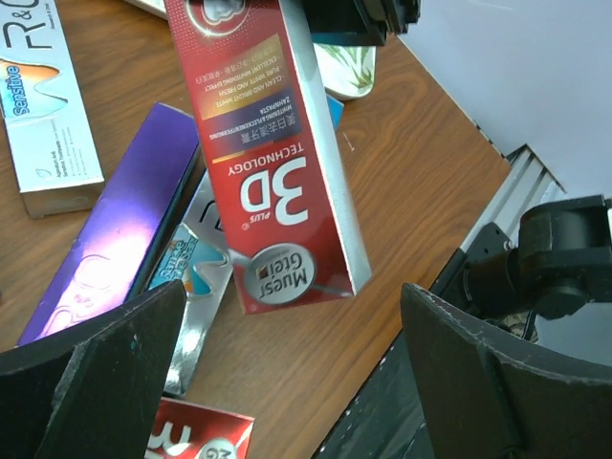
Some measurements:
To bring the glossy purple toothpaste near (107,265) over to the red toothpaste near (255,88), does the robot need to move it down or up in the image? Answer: up
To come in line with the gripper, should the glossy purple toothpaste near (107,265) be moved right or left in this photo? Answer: right
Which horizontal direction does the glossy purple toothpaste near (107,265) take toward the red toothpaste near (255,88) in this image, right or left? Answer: right
